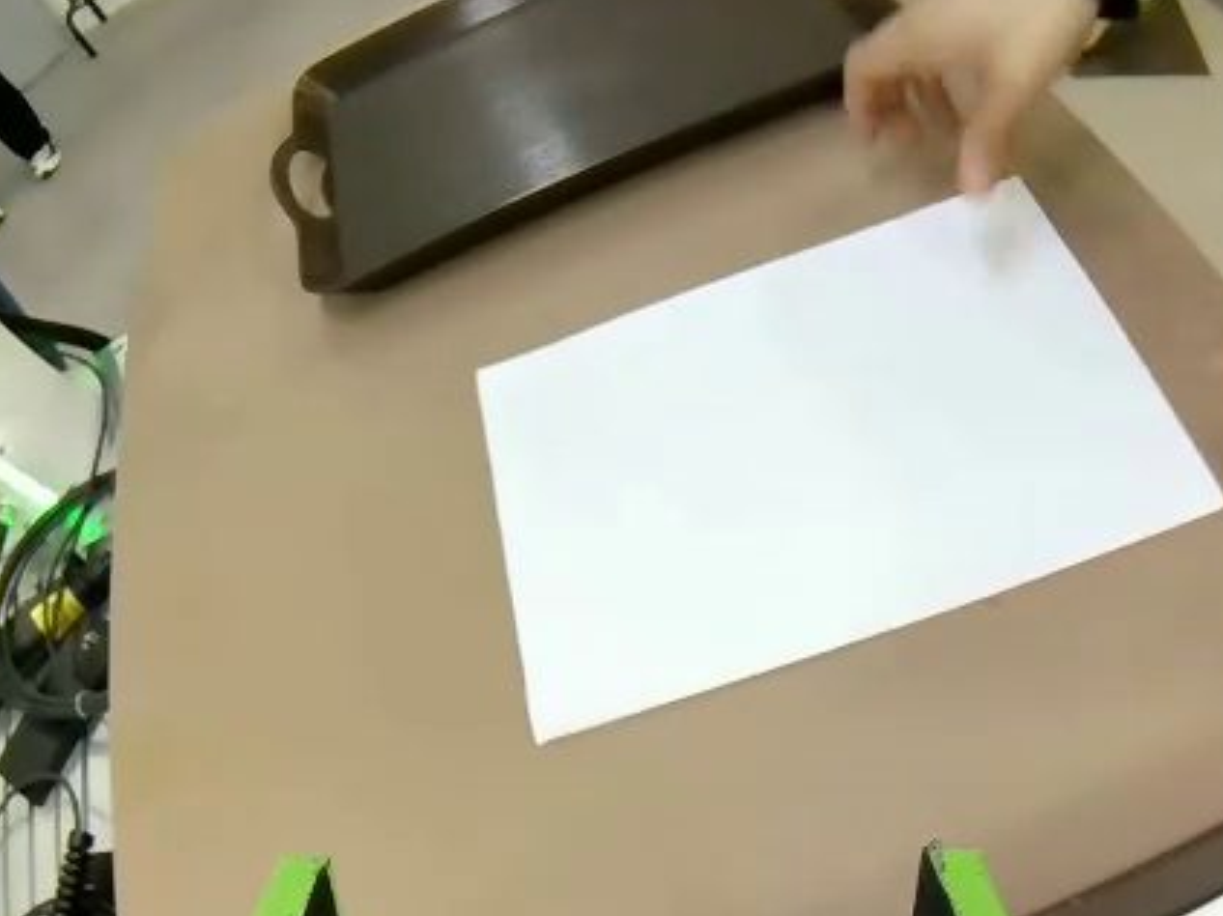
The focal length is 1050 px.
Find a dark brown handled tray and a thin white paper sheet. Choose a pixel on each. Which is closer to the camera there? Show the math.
Dark brown handled tray: at (705, 18), depth ≈ 63.6 cm
Thin white paper sheet: at (902, 418), depth ≈ 44.3 cm
Comparison: 44.3 < 63.6
Closer to the camera: thin white paper sheet
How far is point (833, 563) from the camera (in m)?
0.421
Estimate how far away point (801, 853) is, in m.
0.369
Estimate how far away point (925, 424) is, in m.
0.439
